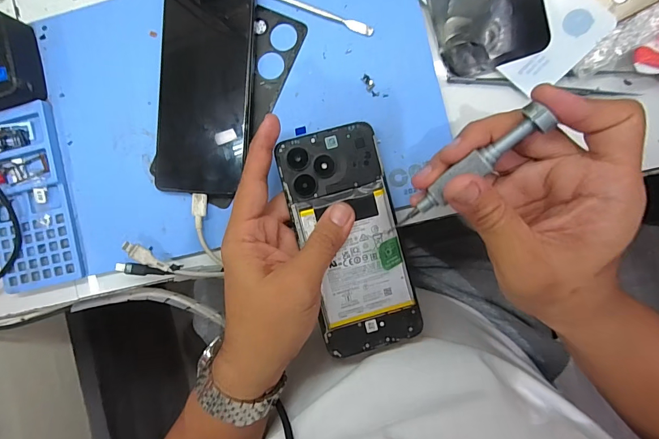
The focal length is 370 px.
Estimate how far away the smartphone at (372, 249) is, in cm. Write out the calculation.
Opposite edges: (318, 131), (375, 349)
True span across the view ≈ 16.6 cm
Span in pixels = √((375 - 318)² + (349 - 131)²) = 225 px
Depth = focal length × true span / span in pixels = 370 × 16.6 / 225 = 27.3 cm
